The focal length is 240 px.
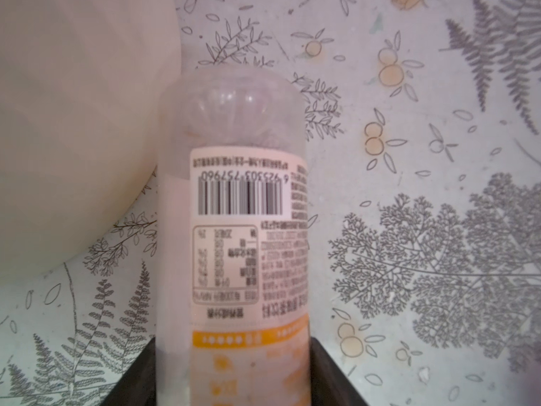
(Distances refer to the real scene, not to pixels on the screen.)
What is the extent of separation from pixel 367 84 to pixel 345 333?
0.122 m

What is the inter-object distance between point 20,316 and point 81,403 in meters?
0.054

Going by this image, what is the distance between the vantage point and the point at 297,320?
0.074 m

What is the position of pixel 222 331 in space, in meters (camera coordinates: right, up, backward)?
(-0.013, -0.033, -0.062)

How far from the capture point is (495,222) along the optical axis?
140mm

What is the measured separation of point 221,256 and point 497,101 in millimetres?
165

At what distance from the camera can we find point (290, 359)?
7.0cm

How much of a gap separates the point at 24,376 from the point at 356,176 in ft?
0.655

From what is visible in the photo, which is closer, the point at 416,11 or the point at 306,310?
the point at 306,310

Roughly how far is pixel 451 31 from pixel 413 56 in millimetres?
23

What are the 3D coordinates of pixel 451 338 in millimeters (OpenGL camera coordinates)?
(89, -63, -132)

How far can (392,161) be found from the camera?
0.449ft

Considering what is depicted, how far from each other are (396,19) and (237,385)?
0.176 metres

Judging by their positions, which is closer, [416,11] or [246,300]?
[246,300]

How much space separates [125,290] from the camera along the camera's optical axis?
114 millimetres

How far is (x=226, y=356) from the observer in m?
0.062

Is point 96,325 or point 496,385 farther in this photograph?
point 496,385

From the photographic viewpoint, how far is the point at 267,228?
70 millimetres

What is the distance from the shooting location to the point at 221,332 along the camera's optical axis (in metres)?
0.062

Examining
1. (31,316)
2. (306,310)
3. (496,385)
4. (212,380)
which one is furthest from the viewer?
(496,385)

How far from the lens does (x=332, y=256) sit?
12.8 cm

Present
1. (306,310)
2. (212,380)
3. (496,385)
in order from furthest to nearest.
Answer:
(496,385)
(306,310)
(212,380)

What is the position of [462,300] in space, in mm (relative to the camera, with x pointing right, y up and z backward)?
(94, -46, -134)
